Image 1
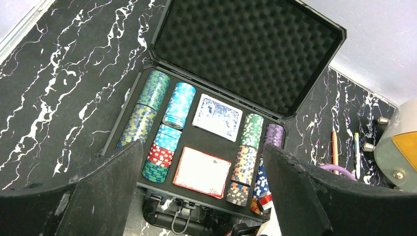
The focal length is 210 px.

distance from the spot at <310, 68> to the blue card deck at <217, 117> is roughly 223 mm
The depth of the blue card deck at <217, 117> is 405 mm.
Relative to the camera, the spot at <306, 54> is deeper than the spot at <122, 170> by 310 mm.
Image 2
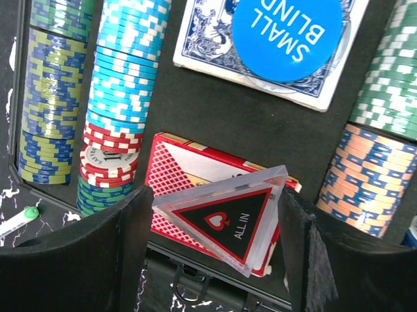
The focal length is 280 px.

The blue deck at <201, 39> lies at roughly 156 mm from the camera.
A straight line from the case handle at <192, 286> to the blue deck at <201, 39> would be 188 mm long.
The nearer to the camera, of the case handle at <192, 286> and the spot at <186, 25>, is the spot at <186, 25>.
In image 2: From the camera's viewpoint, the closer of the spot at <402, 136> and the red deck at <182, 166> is the spot at <402, 136>.
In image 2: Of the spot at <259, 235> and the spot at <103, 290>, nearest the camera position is the spot at <103, 290>.
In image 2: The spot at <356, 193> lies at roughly 135 mm from the camera.
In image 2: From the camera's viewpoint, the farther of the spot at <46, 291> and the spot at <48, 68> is the spot at <48, 68>.
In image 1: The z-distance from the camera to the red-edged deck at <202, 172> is 367 mm.
